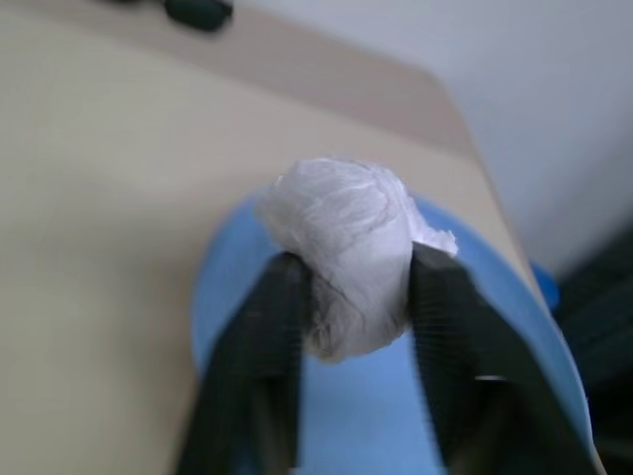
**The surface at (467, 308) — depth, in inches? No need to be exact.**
Close to 3 in.

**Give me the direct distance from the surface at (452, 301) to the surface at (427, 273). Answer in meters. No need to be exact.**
Approximately 0.01 m.

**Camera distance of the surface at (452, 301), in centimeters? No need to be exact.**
7 cm.

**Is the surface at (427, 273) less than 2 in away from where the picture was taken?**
No.

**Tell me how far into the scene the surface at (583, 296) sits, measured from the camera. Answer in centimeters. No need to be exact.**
It's roughly 87 cm from the lens.

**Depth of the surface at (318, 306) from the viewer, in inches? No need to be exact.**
I'd say 3 in.

